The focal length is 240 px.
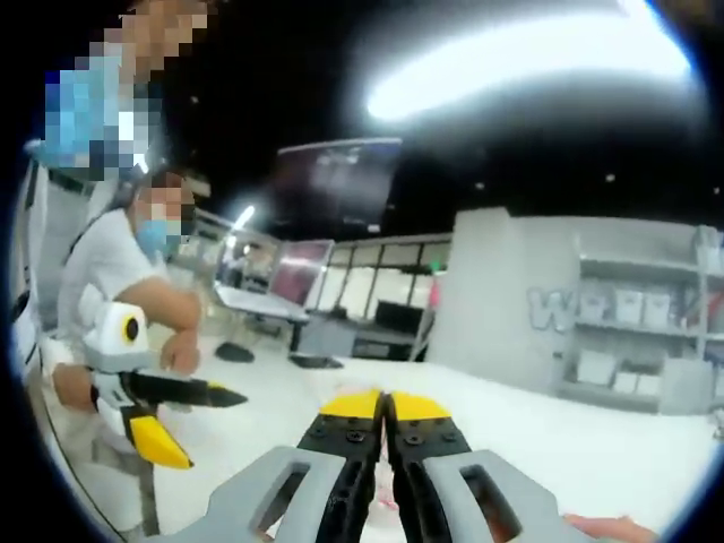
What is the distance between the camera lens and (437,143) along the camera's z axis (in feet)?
8.560

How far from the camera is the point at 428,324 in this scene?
3837 mm

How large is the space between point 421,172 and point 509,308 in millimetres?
2382

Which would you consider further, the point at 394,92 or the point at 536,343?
the point at 536,343

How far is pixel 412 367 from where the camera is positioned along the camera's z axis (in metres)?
1.050

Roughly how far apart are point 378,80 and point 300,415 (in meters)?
2.508

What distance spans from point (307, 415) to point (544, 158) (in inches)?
128.74

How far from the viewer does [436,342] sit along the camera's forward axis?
3.694 metres

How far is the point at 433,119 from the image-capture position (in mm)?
2250

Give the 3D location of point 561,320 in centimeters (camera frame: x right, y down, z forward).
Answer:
(251.4, 55.8, 254.0)

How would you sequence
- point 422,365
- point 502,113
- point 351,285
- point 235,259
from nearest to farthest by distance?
point 422,365
point 502,113
point 235,259
point 351,285

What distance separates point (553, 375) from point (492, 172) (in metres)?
2.845

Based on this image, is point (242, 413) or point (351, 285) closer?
point (242, 413)

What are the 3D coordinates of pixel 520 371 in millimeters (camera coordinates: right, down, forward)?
(1988, 1272, 2726)

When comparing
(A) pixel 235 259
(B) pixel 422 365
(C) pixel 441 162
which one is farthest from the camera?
(A) pixel 235 259

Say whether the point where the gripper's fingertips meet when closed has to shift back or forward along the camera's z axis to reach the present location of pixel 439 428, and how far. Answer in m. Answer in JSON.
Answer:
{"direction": "back", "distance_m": 0.055}

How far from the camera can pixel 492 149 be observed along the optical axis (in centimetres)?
239.7

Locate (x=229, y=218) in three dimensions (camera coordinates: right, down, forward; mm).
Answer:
(-3204, -1319, 4356)

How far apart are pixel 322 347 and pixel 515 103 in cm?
340.8

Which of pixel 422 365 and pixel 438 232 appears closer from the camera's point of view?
pixel 422 365

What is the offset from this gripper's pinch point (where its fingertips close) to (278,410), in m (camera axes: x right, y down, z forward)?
(-0.174, 0.160, 0.203)

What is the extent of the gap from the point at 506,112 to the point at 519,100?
0.242 metres

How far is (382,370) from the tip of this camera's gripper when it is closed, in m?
0.770

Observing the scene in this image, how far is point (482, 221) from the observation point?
3.772 meters

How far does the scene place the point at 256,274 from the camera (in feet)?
15.060

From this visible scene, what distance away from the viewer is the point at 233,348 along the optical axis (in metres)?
0.472

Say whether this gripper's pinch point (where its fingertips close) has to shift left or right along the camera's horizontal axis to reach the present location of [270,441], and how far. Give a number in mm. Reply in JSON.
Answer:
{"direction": "left", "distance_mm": 149}
